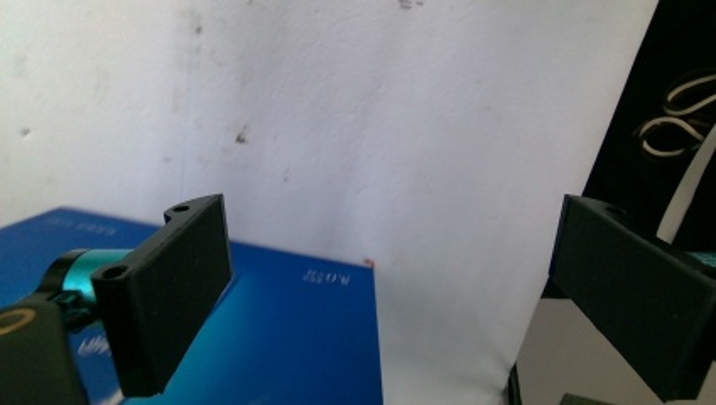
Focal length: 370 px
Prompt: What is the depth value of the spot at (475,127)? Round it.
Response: 0.26 m

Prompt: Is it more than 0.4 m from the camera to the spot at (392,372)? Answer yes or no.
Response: No

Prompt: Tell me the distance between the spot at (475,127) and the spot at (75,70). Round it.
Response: 0.28 m

